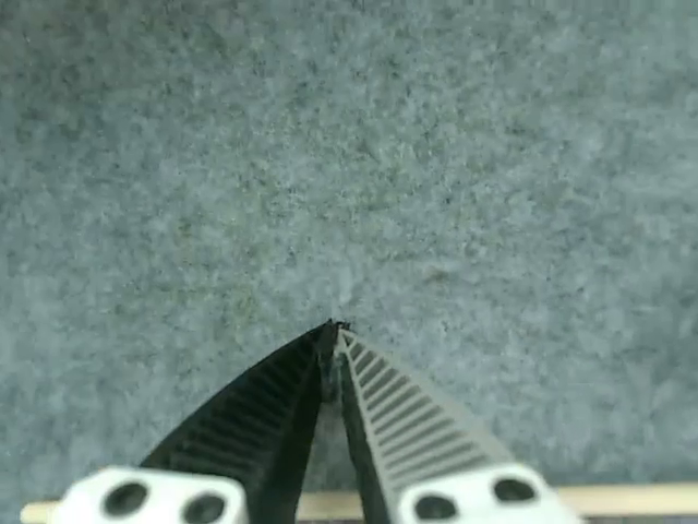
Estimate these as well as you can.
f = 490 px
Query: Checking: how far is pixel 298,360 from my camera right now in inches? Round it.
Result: 5 inches
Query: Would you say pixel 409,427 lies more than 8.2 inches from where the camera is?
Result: no
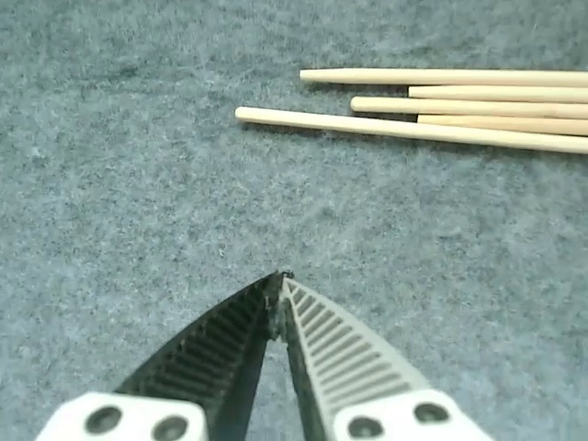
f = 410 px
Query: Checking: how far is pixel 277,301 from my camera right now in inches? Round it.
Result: 5 inches
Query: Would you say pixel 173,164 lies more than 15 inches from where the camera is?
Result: no
